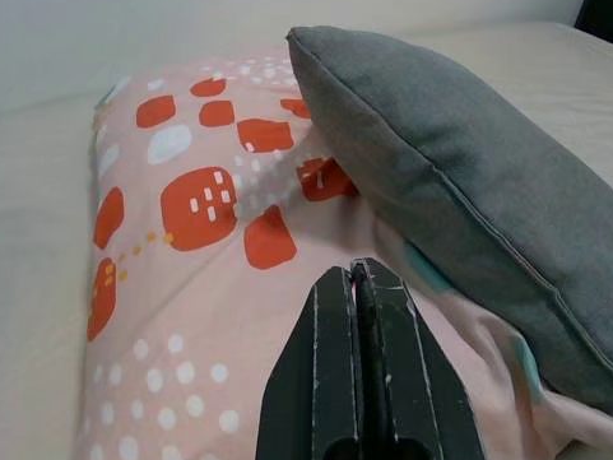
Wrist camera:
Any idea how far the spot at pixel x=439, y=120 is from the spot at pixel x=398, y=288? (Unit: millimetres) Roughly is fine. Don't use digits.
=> two hundred forty-two millimetres
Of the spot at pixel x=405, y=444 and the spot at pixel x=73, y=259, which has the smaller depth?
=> the spot at pixel x=405, y=444
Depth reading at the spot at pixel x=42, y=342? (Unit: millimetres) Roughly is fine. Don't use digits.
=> five hundred five millimetres
